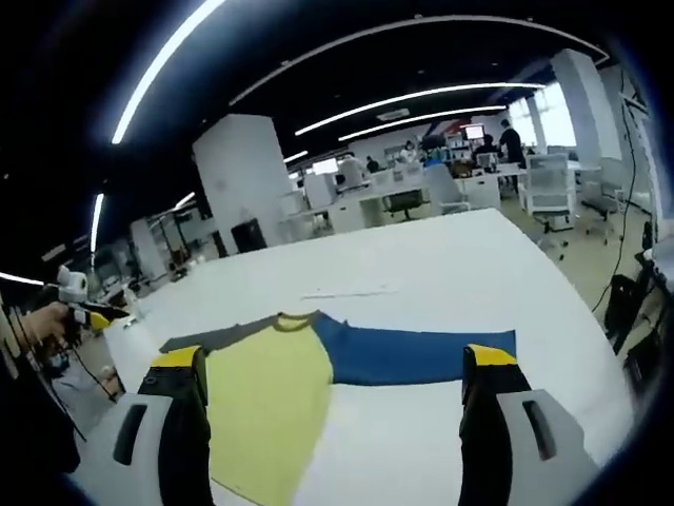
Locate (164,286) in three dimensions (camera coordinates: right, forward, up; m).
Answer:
(-1.451, 1.502, -0.286)

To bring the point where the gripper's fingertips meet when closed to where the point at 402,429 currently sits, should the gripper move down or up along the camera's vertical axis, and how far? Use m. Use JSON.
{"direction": "down", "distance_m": 0.173}

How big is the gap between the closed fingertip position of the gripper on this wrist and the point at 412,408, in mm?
216

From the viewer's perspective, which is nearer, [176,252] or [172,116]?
[172,116]

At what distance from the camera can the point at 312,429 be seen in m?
0.246

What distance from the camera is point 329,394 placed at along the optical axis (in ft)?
1.001

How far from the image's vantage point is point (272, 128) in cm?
341.4

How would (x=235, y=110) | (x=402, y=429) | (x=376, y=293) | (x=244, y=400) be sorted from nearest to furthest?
1. (x=402, y=429)
2. (x=244, y=400)
3. (x=376, y=293)
4. (x=235, y=110)

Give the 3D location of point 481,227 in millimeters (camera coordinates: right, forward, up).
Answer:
(565, 712, 98)

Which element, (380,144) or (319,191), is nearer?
(319,191)

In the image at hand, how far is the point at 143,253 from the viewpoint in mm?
4402

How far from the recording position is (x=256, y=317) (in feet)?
2.036

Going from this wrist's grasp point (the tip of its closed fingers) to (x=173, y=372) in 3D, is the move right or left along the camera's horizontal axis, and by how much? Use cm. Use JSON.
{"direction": "left", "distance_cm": 8.4}

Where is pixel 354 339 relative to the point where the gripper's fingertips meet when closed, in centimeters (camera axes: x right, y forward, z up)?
(2.9, 28.8, -11.6)

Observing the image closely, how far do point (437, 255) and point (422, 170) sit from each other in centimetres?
192.4

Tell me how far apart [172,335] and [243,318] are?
1.130 feet

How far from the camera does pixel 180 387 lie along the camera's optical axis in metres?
0.062

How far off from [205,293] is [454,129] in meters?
6.750

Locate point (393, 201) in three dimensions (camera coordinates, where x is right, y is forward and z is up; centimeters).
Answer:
(88.4, 317.2, 75.7)

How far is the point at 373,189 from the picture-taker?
2403mm

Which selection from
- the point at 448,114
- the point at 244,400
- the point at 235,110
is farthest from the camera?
the point at 448,114

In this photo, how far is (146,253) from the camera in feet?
14.757

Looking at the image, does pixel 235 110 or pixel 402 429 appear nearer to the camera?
pixel 402 429

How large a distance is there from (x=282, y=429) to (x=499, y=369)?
0.320 meters

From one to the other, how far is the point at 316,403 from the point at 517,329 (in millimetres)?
361

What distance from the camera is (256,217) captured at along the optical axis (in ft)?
9.980

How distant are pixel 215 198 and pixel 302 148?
348.6 cm
